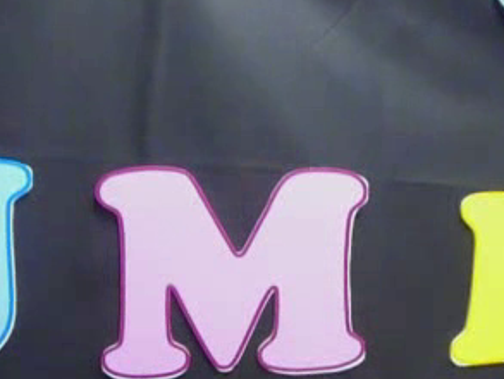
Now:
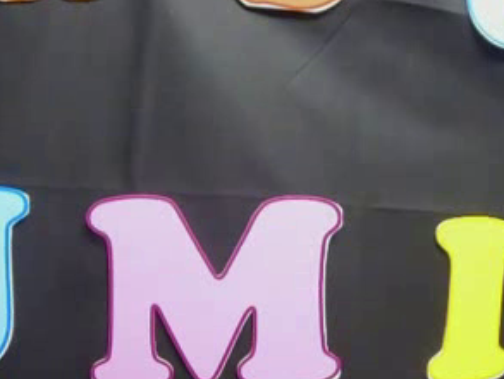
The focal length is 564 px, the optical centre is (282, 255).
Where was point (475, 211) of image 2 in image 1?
[499, 186]
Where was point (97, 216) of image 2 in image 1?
[106, 189]
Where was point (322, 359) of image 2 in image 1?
[346, 340]
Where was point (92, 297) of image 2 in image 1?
[101, 277]
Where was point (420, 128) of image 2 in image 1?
[443, 101]
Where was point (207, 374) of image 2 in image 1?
[226, 359]
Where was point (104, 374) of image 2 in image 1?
[115, 361]
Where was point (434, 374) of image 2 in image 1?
[457, 355]
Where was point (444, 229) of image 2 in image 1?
[468, 205]
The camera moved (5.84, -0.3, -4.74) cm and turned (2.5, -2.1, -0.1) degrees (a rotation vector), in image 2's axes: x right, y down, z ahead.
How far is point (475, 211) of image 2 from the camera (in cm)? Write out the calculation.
Same point in image 1: (499, 186)
Lens distortion: too large to triangulate
Depth by eye ~ 88.9 cm
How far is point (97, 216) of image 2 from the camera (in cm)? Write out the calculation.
Same point in image 1: (106, 189)
Lens distortion: too large to triangulate
Depth by eye ~ 75.9 cm
